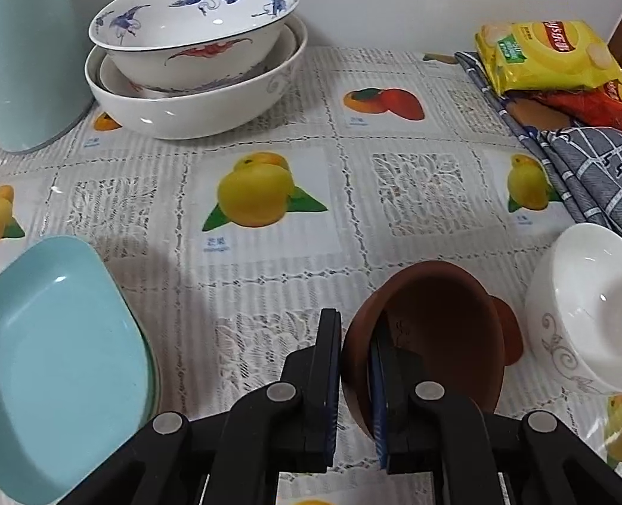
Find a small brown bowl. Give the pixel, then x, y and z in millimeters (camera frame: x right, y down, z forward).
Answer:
(435,331), at (48, 32, 135)

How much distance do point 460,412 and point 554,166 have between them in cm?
33.2

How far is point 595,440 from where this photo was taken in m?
0.180

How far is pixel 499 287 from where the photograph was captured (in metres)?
0.242

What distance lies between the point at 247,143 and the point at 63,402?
0.234 metres

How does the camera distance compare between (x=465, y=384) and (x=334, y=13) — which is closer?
(x=465, y=384)

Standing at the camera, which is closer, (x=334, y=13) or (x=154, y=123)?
(x=154, y=123)

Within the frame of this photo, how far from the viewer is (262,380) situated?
200 mm

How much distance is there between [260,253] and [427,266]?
0.142m

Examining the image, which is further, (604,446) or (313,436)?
(604,446)

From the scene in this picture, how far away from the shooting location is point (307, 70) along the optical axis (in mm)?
359

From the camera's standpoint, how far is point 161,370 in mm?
197

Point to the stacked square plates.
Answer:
(47, 362)

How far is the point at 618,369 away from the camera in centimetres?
18.7

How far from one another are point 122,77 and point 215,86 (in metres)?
0.090

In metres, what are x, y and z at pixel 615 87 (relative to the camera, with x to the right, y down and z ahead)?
(0.406, -0.219, 0.330)

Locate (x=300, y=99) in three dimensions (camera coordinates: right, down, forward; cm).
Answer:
(-1.2, -14.5, 32.8)

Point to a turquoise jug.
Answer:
(11, 27)

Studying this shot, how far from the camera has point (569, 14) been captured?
373 millimetres

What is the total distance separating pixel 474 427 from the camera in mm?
63
